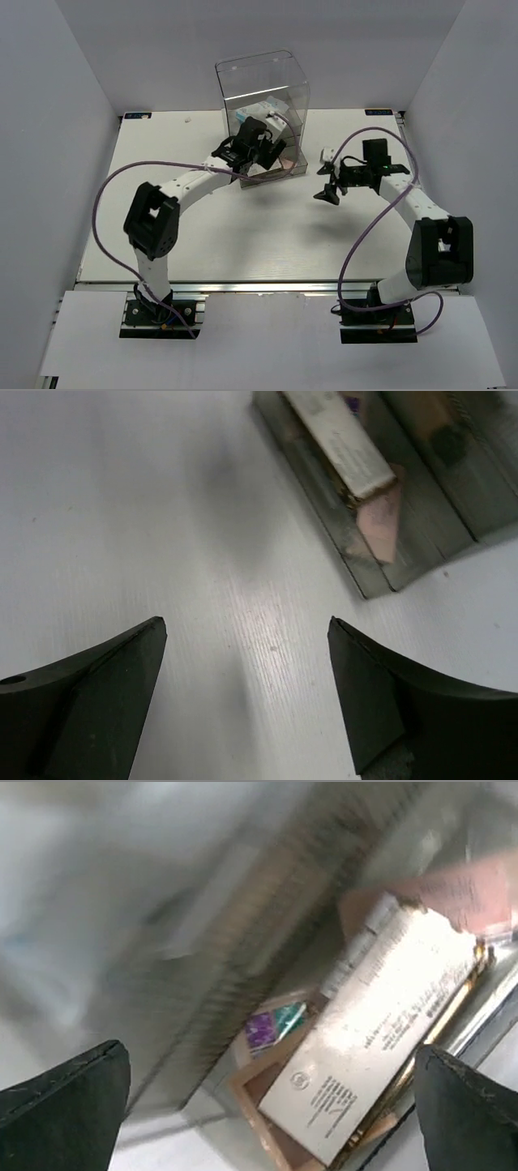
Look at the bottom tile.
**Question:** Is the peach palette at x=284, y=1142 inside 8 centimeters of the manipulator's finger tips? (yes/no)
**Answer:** no

